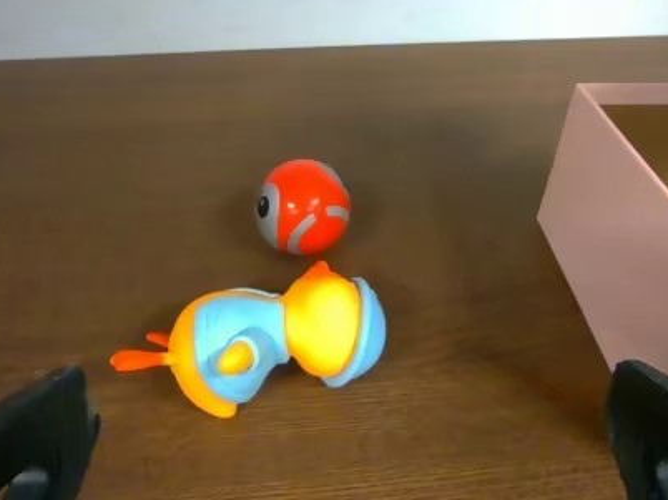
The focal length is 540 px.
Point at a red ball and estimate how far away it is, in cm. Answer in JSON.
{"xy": [304, 200], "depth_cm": 31.0}
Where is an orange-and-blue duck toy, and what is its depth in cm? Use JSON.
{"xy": [245, 328], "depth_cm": 23.7}
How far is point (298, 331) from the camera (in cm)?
24.6
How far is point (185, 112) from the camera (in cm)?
49.4
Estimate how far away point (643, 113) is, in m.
0.315
